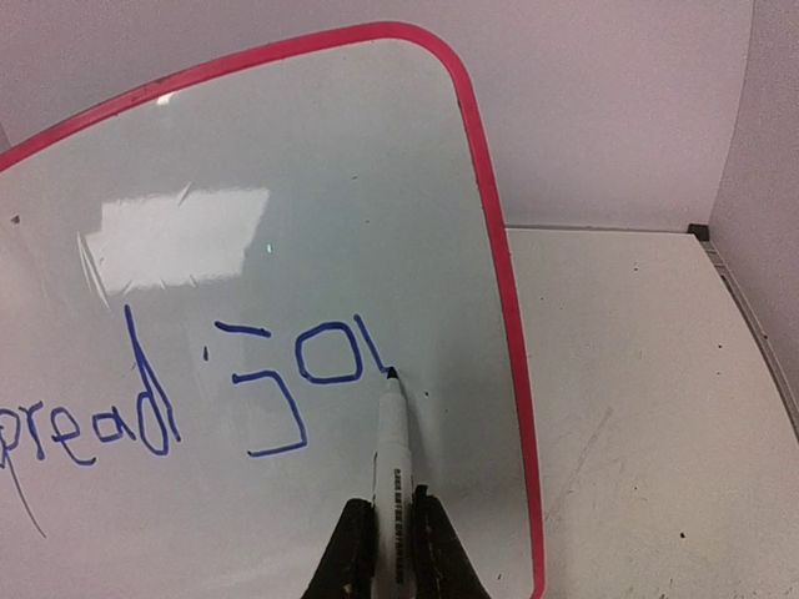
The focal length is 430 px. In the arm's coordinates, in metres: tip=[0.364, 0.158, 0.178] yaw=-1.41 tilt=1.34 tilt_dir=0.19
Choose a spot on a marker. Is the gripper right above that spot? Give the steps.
Marker: pixel (395, 583)
Where the gripper would land: (400, 516)
Gap right in the picture ~ 0.001 m
Gap up in the picture ~ -0.020 m
Picture right, in the arm's axes = (cos(yaw), sin(yaw)) = (cos(-1.41), sin(-1.41)) = (0.160, -0.987)
Picture up, in the arm's axes = (-sin(yaw), cos(yaw)) = (0.987, 0.160)
Move = gap right * picture right + gap up * picture up = 0.001 * (0.160, -0.987) + (-0.020) * (0.987, 0.160) = (-0.020, -0.004) m
New position = tip + move = (0.364, 0.158) + (-0.020, -0.004) = (0.344, 0.154) m
Distance to move = sqrt((-0.020)**2 + (-0.004)**2) = 0.02040 m
Lined up (within 0.02 m)? 0.02040 >= 0.02, so no
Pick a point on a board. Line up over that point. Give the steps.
Board: pixel (265, 227)
Where the gripper would land: (400, 516)
Gap right in the picture ~ -0.034 m
Gap up in the picture ~ 0.070 m
Picture right, in the arm's axes = (cos(yaw), sin(yaw)) = (cos(-1.41), sin(-1.41)) = (0.160, -0.987)
Picture up, in the arm's axes = (-sin(yaw), cos(yaw)) = (0.987, 0.160)
Move = gap right * picture right + gap up * picture up = -0.034 * (0.160, -0.987) + 0.070 * (0.987, 0.160) = (0.064, 0.045) m
New position = tip + move = (0.364, 0.158) + (0.064, 0.045) = (0.428, 0.203) m
Distance to move = sqrt(0.064**2 + 0.045**2) = 0.078 m
Already lined up (within 0.02 m)? 0.078 >= 0.02, so no
